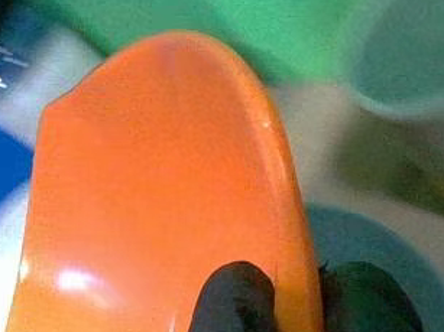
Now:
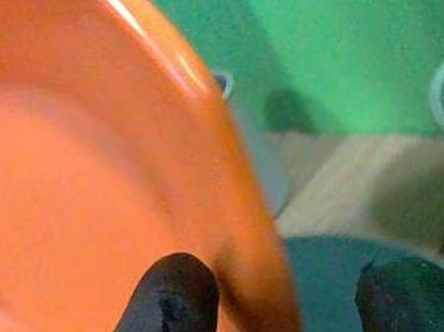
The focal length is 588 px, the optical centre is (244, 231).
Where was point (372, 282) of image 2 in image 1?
on the gripper
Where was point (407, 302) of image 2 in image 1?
on the gripper
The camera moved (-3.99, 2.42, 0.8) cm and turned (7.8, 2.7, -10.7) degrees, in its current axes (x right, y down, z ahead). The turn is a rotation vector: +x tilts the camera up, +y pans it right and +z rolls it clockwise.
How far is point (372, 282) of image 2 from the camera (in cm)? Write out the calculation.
In image 1: it moves with the camera, so can't triangulate
Estimated depth: about 9.0 cm
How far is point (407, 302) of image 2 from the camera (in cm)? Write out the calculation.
In image 1: it moves with the camera, so can't triangulate
Estimated depth: about 7.9 cm
